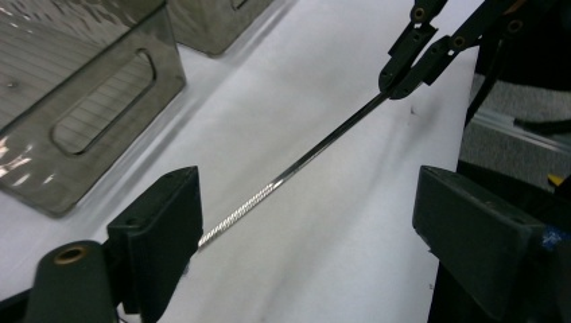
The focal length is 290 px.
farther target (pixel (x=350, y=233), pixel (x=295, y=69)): Pixel (x=295, y=69).
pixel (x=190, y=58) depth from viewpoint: 284mm.
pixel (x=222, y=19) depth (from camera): 263mm.
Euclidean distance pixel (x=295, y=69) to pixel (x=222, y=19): 80mm.
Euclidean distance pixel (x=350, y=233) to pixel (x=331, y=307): 49mm.
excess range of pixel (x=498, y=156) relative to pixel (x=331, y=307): 921mm.
